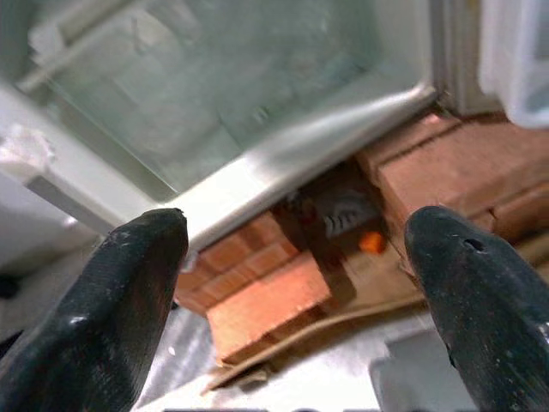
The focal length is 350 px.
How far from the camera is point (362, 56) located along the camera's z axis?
0.477 meters

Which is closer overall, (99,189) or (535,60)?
(535,60)

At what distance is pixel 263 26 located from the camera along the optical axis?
1.328 feet

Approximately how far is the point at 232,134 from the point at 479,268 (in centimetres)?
44.5

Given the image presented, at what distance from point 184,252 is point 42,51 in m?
0.348

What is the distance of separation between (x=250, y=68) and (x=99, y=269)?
0.414m

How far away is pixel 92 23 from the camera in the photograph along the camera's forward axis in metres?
0.334

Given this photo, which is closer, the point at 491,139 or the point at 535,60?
the point at 535,60

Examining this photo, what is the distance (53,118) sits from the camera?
371mm

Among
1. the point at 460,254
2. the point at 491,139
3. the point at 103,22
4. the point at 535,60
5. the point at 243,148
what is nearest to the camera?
the point at 460,254

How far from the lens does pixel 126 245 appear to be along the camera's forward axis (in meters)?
0.071

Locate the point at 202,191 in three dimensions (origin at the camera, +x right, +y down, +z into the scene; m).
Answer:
(-0.107, -0.021, 0.500)

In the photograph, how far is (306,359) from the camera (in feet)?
1.832

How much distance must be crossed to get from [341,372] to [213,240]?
0.279 meters

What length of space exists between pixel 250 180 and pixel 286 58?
16.4 cm

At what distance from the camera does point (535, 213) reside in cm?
45.2

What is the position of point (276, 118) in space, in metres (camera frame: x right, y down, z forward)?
(0.000, -0.125, 0.495)

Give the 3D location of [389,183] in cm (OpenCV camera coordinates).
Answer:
(14.4, -3.0, 44.2)

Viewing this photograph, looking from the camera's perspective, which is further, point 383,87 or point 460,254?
point 383,87

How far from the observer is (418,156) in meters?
0.445

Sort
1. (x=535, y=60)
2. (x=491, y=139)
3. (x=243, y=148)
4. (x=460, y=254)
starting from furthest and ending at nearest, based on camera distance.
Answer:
1. (x=243, y=148)
2. (x=491, y=139)
3. (x=535, y=60)
4. (x=460, y=254)

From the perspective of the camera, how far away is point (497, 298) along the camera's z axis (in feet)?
0.202

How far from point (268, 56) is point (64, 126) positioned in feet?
0.822
